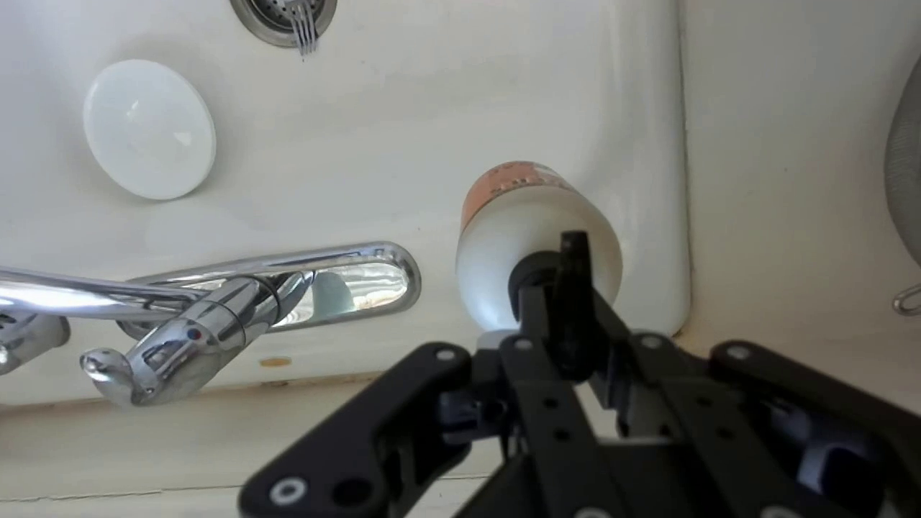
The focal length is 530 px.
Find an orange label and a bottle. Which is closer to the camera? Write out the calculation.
Orange label: pixel (516, 175), depth ≈ 22.7 cm
Bottle: pixel (522, 203), depth ≈ 19.5 cm
Depths: 19.5 < 22.7
Answer: bottle
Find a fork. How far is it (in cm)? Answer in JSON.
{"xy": [305, 38], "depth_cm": 53.1}
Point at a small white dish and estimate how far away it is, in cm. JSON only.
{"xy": [148, 124], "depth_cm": 54.1}
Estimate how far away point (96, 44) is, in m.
0.547
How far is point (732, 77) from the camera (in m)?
0.317
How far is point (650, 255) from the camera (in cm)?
36.0
